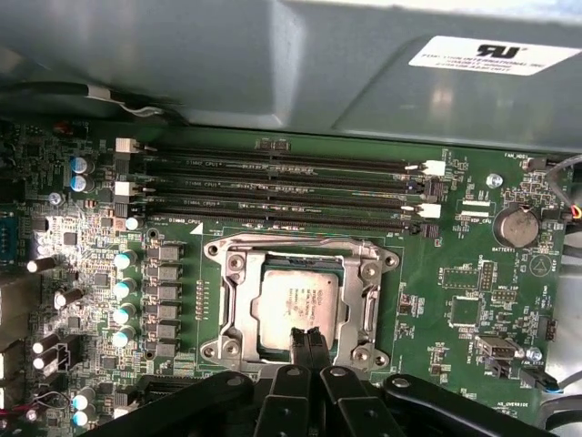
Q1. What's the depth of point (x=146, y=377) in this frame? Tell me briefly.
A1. Point (x=146, y=377) is at a depth of 19.9 centimetres.

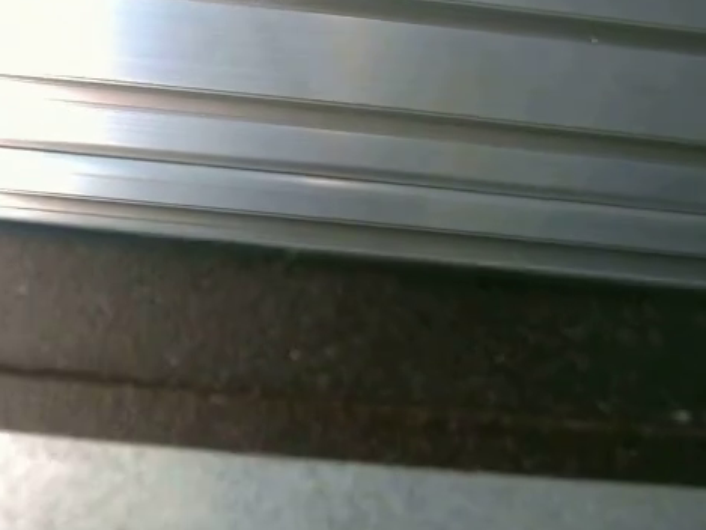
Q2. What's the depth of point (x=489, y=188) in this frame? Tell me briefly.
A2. Point (x=489, y=188) is at a depth of 23.8 centimetres.

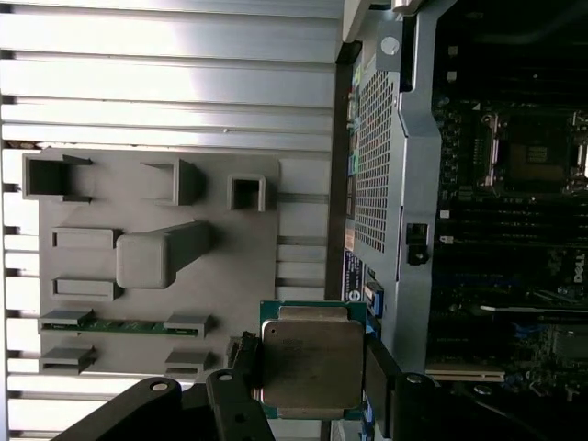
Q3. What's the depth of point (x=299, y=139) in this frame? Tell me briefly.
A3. Point (x=299, y=139) is at a depth of 33.2 centimetres.

